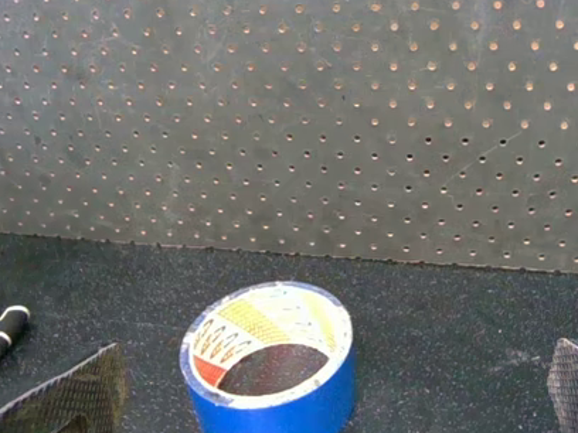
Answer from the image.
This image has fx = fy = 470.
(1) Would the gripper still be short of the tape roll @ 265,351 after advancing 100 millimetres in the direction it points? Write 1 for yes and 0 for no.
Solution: 1
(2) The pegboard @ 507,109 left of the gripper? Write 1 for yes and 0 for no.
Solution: 0
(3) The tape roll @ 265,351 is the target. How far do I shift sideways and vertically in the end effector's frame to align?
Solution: 0.050 metres left; 0.153 metres down
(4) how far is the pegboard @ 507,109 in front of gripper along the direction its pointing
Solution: 0.235 metres
